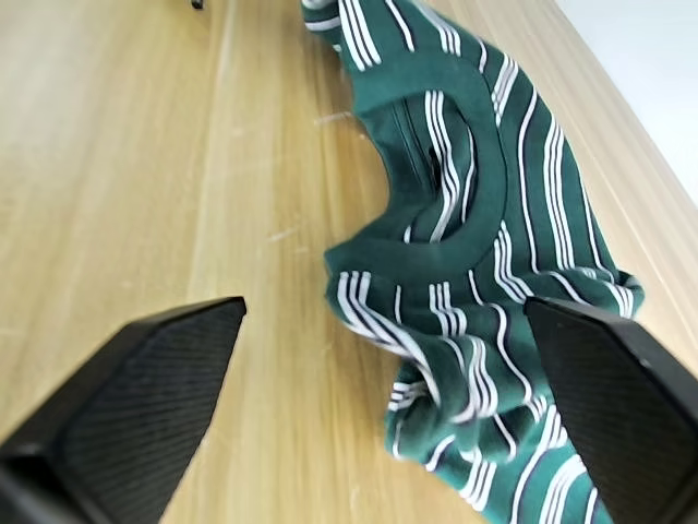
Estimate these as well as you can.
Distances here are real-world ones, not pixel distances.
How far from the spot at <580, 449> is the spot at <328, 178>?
A straight line from the spot at <328, 178> to the spot at <580, 449> would be 15 centimeters long.
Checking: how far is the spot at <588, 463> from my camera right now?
Looking through the camera, the spot at <588, 463> is about 7 centimeters away.
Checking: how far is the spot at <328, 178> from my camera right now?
The camera is separated from the spot at <328, 178> by 17 centimeters.
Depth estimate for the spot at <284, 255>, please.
The estimated depth of the spot at <284, 255> from the camera is 14 centimeters.
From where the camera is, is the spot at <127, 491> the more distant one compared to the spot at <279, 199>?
Nope
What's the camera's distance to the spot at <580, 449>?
Looking through the camera, the spot at <580, 449> is about 7 centimeters away.
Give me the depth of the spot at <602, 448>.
The spot at <602, 448> sits 7 centimeters from the camera.
